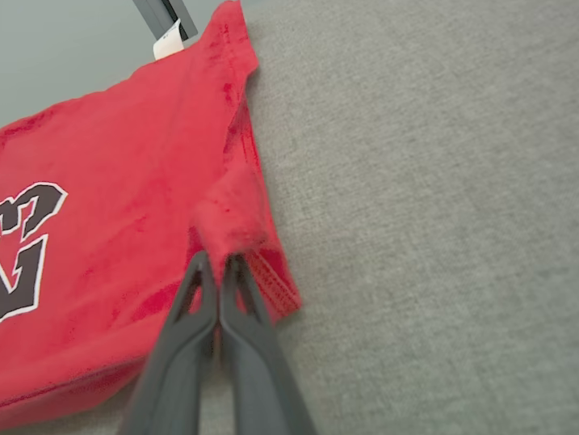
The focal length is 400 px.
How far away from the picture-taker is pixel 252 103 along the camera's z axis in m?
0.222

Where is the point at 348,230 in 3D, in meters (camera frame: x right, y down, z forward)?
(0.021, 0.005, 0.151)

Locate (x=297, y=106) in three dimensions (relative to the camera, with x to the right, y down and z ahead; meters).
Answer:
(0.003, -0.056, 0.206)

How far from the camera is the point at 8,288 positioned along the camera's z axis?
0.183 meters

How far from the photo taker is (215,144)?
0.196m

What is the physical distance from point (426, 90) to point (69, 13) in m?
0.587

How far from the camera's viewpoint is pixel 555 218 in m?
0.132

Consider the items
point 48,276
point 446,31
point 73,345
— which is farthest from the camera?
point 446,31

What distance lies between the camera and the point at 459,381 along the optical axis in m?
0.114

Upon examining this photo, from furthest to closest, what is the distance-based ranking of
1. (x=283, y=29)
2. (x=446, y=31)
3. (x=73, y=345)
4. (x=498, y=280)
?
(x=283, y=29) → (x=446, y=31) → (x=73, y=345) → (x=498, y=280)

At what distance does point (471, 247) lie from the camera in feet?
0.443

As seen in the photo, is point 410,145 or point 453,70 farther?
point 453,70

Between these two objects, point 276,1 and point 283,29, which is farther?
point 276,1

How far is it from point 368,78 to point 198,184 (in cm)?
9.8

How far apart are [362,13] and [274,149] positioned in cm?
11.5

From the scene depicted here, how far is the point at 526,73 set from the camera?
172 millimetres

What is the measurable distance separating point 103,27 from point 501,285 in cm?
64.7

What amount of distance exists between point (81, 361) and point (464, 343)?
130 millimetres

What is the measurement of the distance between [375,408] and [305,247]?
6.0 centimetres

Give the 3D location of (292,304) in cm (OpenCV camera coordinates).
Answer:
(0.1, 3.0, 13.6)

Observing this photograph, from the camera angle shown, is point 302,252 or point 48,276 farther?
point 48,276

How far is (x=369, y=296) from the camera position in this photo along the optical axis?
13.4cm

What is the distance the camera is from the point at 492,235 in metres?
0.135
